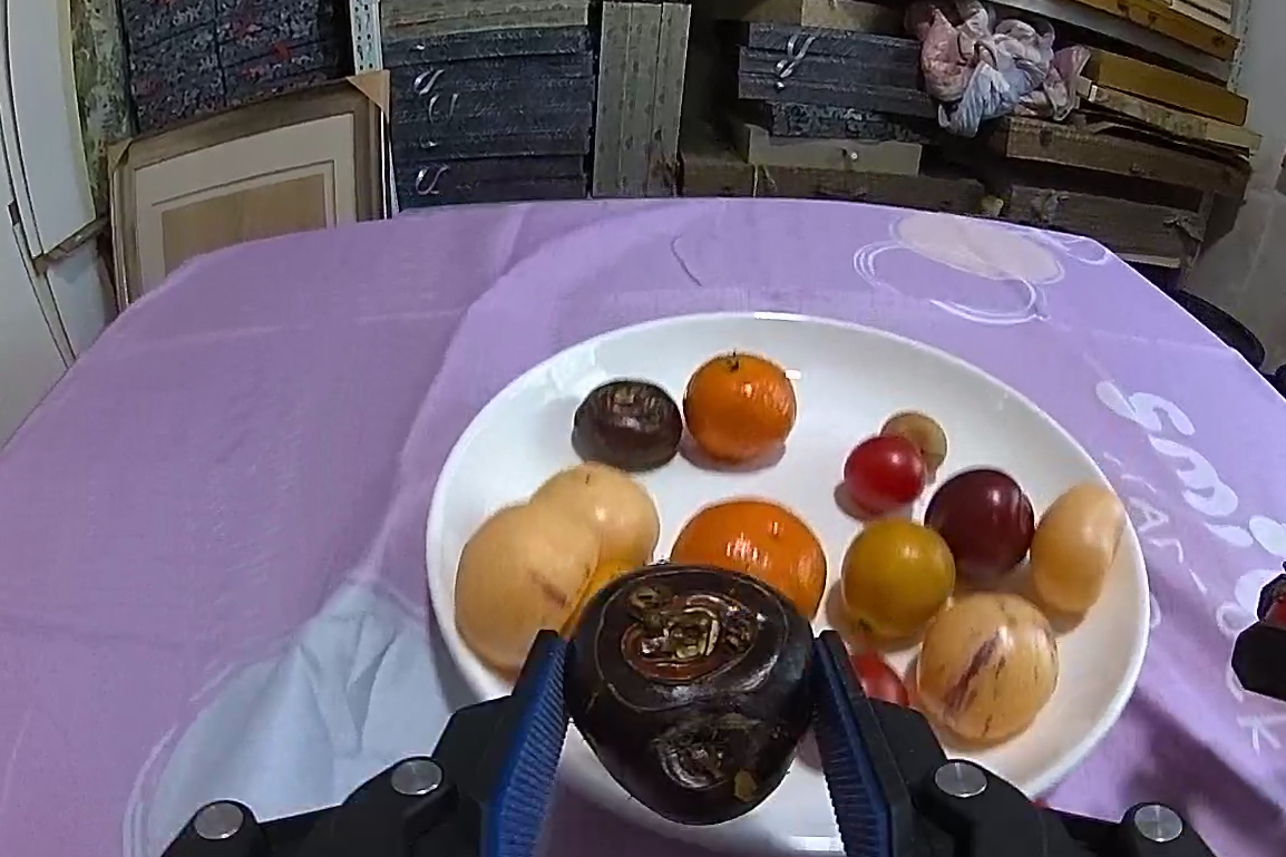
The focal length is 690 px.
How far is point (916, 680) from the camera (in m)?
0.196
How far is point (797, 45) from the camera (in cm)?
108.0
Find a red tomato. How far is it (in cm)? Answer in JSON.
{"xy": [883, 471], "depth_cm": 25.4}
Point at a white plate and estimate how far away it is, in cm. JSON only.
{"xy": [857, 376], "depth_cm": 32.3}
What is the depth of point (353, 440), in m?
0.308
